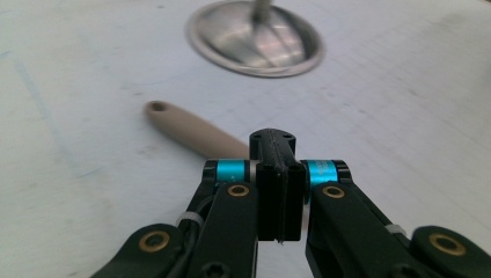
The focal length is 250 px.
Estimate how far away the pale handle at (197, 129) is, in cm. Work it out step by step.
Physical span ~ 2.1 cm
Opposite edges: (188, 146), (203, 120)
Span in the image = sqrt((203 - 188)**2 + (146 - 120)**2) = 30 px
Depth = focal length * physical span / span in the image = 250 * 2.1 / 30 = 17.5 cm
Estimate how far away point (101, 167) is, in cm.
15.4
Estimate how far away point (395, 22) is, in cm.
34.3
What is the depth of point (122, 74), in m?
0.206
